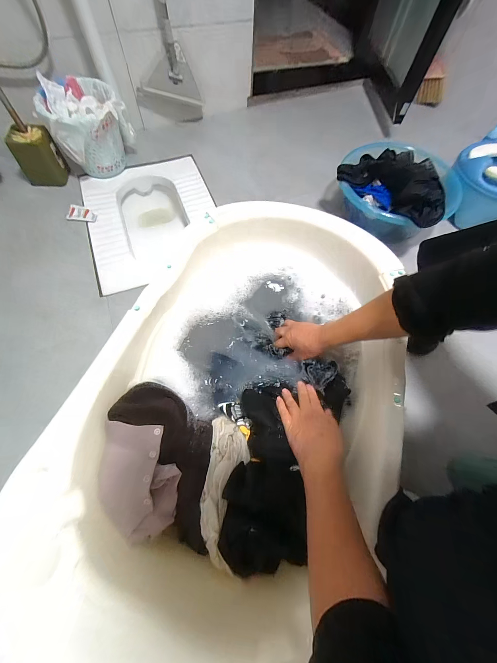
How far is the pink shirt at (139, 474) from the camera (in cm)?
39.8
